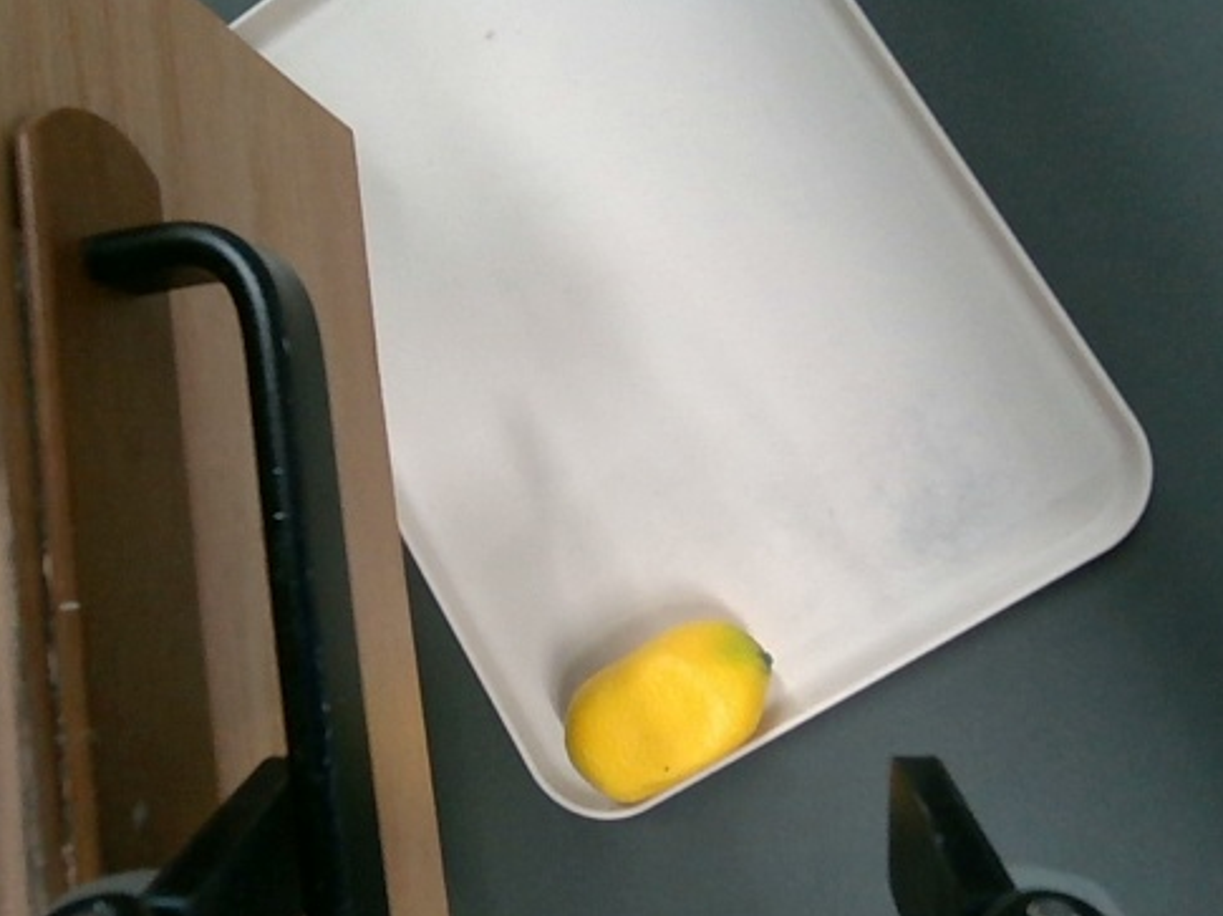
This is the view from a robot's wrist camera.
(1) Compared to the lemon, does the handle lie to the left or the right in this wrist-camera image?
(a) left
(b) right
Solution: a
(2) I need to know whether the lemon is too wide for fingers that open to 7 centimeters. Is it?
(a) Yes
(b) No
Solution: b
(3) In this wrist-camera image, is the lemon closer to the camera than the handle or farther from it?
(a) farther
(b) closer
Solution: a
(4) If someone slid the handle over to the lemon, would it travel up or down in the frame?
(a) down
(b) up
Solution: a
